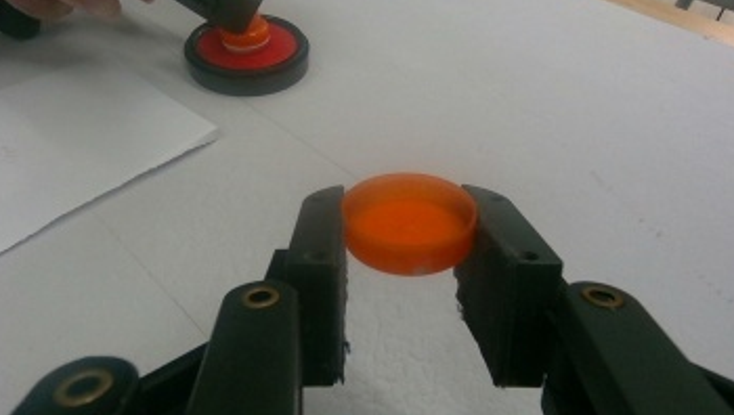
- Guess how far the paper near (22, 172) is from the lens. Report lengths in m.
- 0.193 m.
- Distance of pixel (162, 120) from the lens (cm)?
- 22.3 cm.
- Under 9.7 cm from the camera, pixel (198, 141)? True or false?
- False.
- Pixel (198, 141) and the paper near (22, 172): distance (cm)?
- 7.4 cm.
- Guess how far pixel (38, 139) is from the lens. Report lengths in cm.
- 20.7 cm.
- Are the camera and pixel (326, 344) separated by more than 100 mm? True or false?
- False.
